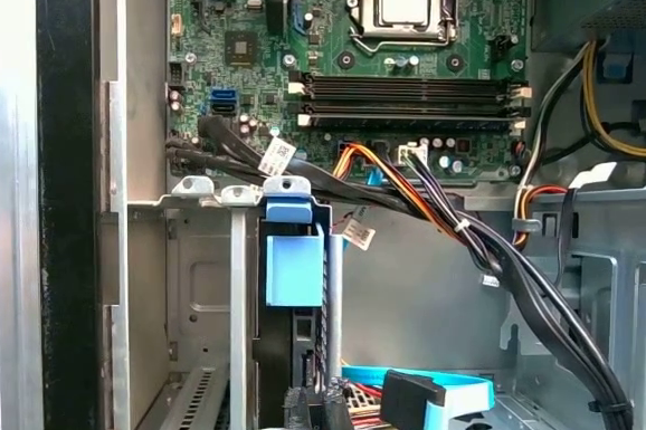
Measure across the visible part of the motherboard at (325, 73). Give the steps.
Real size ≈ 24.4 cm
Edge pixels: (168, 73), (525, 73)
Apparent size = 525 - 168 = 357 px
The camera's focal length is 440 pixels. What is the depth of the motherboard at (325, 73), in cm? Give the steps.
Distance = focal length * real size / apparent size = 440 * 24.4 / 357 = 30.1 cm
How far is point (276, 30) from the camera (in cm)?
26.6
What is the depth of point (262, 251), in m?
0.166
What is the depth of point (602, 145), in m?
0.275
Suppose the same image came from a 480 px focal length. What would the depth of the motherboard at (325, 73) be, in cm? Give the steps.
Distance = focal length * real size / apparent size = 480 * 24.4 / 357 = 32.8 cm
